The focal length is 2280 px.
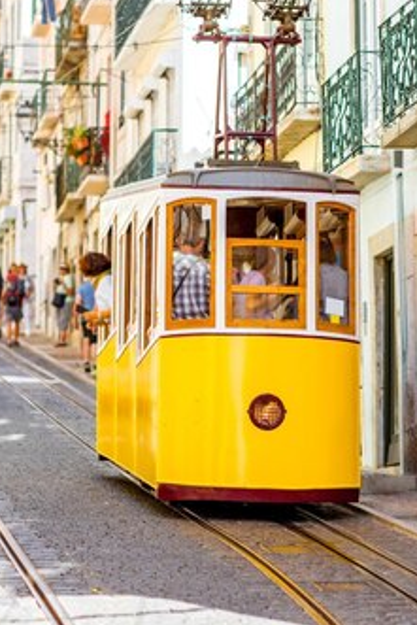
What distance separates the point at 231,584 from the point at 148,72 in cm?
2686

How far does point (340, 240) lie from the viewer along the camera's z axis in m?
16.3

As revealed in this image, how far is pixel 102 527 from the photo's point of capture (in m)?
15.2

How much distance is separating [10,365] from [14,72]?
25.9 metres

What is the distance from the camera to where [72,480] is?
18.6 meters

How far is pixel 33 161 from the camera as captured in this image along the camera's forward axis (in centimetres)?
5868

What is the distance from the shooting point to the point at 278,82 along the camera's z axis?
26.3m

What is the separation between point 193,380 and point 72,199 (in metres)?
31.1

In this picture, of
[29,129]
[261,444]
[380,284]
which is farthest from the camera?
[29,129]

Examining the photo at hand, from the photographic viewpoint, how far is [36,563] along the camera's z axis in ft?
43.6

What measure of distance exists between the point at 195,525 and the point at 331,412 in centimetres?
131

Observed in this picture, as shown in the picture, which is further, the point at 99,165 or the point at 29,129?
the point at 29,129

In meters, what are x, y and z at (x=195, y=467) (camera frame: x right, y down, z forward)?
(-0.09, 1.07, 15.89)

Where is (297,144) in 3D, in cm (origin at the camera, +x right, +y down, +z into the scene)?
(102, -193, 2622)

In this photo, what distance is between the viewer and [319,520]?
1637 centimetres

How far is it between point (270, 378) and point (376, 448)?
699cm

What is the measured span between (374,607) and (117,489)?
245 inches

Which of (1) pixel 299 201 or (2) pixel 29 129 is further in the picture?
(2) pixel 29 129

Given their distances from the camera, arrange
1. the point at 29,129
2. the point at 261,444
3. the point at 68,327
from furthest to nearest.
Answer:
the point at 29,129 > the point at 68,327 > the point at 261,444

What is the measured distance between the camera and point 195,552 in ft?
46.0

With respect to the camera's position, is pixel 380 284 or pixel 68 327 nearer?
pixel 380 284

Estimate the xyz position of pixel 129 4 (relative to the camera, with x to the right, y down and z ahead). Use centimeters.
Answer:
(-135, -522, 3869)

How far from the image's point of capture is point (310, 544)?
1472 centimetres
